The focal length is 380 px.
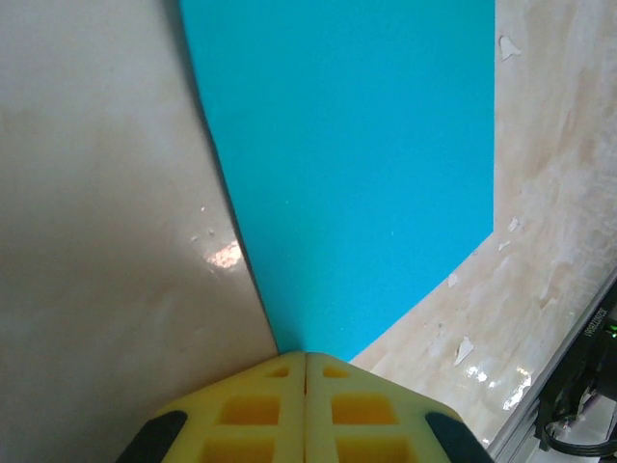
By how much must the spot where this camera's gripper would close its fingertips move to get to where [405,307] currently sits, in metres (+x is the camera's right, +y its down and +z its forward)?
(0.032, -0.011, 0.026)

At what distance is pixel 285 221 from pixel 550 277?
0.665ft

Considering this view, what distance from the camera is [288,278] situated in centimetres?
8.5

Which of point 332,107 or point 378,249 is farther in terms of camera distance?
point 378,249

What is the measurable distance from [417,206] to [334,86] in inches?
1.85

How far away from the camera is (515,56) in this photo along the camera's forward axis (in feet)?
0.411

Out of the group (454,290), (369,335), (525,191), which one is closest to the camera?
(369,335)

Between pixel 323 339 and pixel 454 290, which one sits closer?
pixel 323 339

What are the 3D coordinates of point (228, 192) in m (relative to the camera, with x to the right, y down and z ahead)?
(-0.014, -0.008, 0.070)

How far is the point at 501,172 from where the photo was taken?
0.460ft

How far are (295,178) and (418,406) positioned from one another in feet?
0.160

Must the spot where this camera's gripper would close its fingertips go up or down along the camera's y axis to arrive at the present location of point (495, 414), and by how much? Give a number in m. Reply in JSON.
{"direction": "down", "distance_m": 0.068}

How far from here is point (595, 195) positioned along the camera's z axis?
0.234 m

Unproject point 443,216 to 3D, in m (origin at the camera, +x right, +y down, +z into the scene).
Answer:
(0.045, -0.006, 0.121)

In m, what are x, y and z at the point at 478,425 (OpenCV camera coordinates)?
(0.093, 0.101, 0.198)

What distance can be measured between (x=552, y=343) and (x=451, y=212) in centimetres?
20.5

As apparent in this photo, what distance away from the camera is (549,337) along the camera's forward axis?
9.80 inches

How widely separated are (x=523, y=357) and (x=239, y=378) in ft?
0.686

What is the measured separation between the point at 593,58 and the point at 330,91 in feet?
0.548

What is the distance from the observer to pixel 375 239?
0.101m

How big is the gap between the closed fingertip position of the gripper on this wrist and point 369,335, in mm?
26

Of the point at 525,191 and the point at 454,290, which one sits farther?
the point at 525,191

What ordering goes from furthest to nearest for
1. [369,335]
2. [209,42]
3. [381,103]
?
[369,335] > [381,103] > [209,42]

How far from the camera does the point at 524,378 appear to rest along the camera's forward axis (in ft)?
0.775

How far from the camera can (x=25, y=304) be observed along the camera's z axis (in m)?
0.053

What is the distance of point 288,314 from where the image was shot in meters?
0.088

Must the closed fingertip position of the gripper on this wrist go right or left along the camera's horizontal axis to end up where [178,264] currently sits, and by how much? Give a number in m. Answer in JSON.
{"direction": "left", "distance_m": 0.023}
